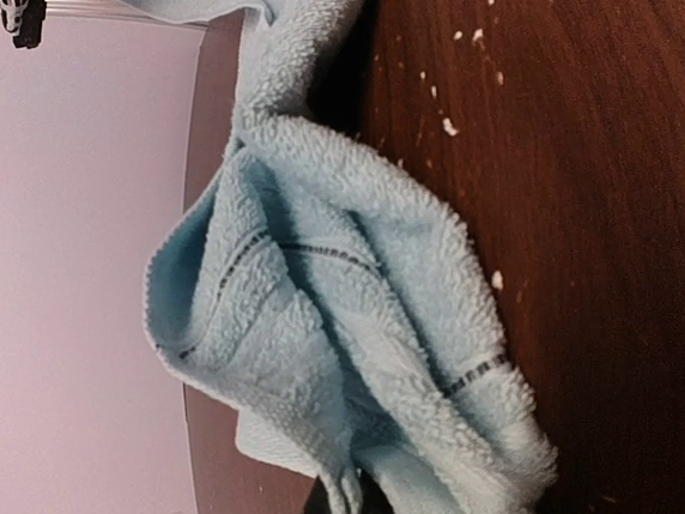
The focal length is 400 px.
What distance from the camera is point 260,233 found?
0.094 meters

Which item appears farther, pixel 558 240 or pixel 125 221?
pixel 125 221

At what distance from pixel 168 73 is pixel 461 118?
70.2cm

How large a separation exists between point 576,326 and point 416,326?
37 mm

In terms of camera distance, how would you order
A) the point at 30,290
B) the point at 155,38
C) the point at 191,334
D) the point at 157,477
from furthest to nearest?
the point at 155,38 > the point at 157,477 > the point at 30,290 > the point at 191,334

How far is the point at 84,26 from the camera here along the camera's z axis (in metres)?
0.553

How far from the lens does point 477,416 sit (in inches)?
2.97

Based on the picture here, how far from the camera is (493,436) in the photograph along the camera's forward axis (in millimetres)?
72

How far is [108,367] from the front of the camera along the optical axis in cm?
53.6

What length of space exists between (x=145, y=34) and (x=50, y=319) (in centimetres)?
52.5

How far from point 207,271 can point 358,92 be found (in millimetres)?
84

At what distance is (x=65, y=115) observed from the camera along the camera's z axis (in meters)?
0.536

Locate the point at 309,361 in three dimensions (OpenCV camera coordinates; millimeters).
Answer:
(-7, 23, 88)

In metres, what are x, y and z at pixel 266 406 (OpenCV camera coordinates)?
(-0.016, 0.032, 0.081)

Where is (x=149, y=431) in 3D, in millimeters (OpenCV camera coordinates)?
(-310, 275, 550)

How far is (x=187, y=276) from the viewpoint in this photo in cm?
10.0

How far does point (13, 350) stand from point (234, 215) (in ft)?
2.044

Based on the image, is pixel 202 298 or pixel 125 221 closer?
pixel 202 298

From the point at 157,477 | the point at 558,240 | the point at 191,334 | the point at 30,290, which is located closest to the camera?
the point at 558,240

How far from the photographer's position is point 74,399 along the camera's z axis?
1.648ft

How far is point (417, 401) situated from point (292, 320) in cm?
3.3

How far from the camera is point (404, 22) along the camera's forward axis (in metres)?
0.112
